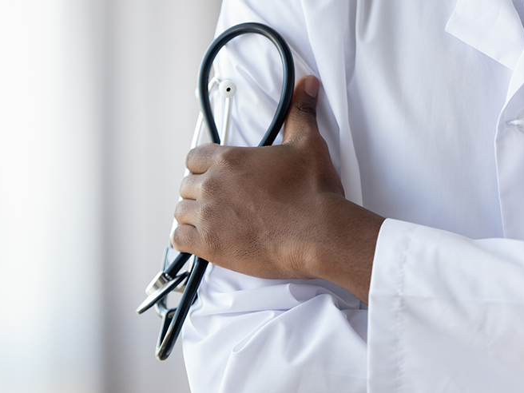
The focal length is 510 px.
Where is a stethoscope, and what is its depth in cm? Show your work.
Pixel: (208, 118)
Edges: (155, 355), (260, 25)
Size in pixels = sqrt((260 - 155)^2 + (355 - 25)^2) = 346 px
Real size ≈ 26.0 cm
Distance from the camera = focal length * real size / size in pixels = 510 * 26.0 / 346 = 38.3 cm
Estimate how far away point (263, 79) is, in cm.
38.1
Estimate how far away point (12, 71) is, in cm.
52.3
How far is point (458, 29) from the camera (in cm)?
35.7
